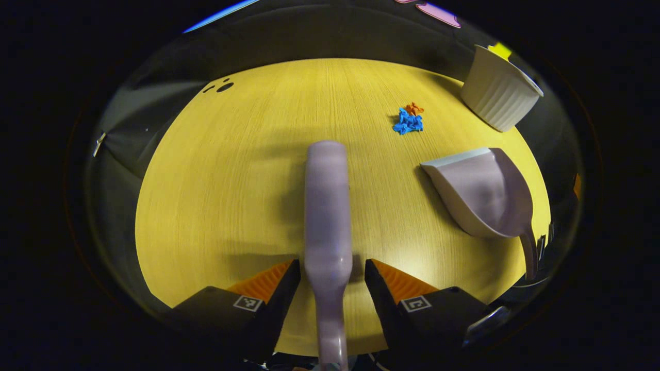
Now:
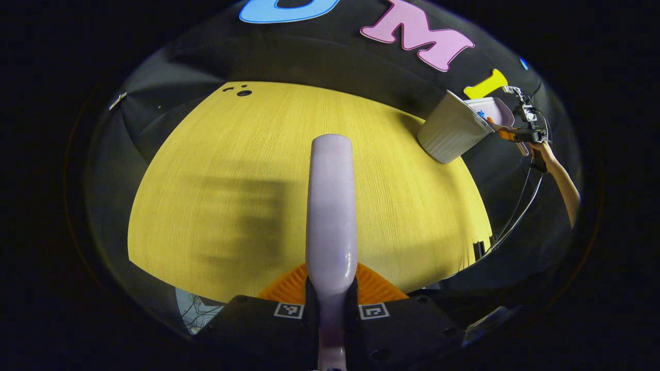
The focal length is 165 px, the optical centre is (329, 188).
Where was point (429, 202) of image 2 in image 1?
hidden
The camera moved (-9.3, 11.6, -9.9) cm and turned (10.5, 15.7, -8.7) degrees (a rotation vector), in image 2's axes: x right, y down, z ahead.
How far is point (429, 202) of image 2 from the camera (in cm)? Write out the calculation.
Same point in image 1: hidden, so can't triangulate
Depth ≈ 38.1 cm
